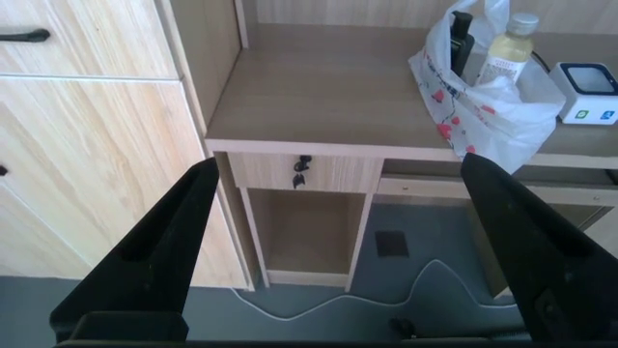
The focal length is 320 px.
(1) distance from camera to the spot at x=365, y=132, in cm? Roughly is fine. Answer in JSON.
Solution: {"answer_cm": 54}
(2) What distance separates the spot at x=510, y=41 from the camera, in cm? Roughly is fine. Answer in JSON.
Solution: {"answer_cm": 48}
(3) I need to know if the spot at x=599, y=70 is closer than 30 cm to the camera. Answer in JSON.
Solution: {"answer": false}
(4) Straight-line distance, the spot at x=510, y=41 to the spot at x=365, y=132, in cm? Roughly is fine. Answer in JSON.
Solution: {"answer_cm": 25}
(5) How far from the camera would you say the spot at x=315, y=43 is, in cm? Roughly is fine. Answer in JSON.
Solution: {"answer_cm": 73}
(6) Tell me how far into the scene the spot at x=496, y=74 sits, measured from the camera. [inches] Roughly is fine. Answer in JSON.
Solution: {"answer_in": 20}
